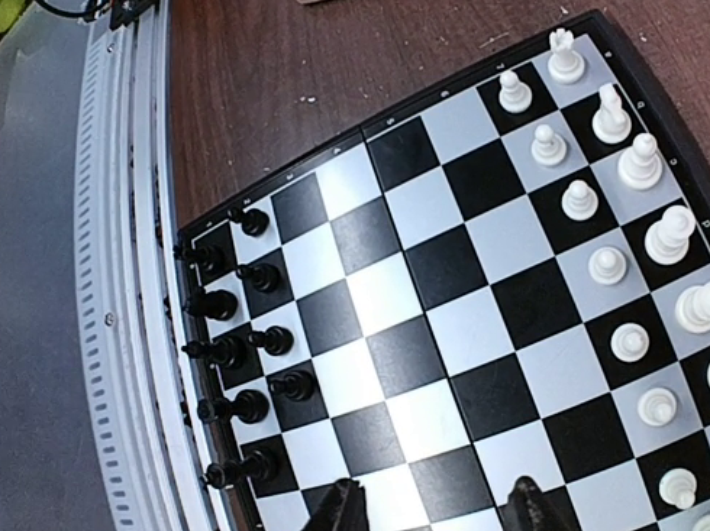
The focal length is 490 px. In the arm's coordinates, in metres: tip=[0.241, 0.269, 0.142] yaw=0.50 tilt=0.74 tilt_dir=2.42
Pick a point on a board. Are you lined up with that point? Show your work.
Board: pixel (445, 313)
Where the gripper would land, going straight down: (515, 432)
Gap right in the image ≈ -0.030 m
Gap up in the image ≈ 0.054 m
Image right, in the arm's axes = (cos(yaw), sin(yaw)) = (cos(0.50), sin(0.50)) = (0.878, 0.479)
Image up, in the arm's axes = (-sin(yaw), cos(yaw)) = (-0.479, 0.878)
Move = gap right × image right + gap up × image up = -0.030 × (0.878, 0.479) + 0.054 × (-0.479, 0.878) = (-0.052, 0.033) m
New position = tip + move = (0.241, 0.269) + (-0.052, 0.033) = (0.189, 0.302) m
Length of the move = √((-0.052)² + 0.033²) = 0.062 m
Lined up (within 0.02 m)? 0.062 ≥ 0.02, so no
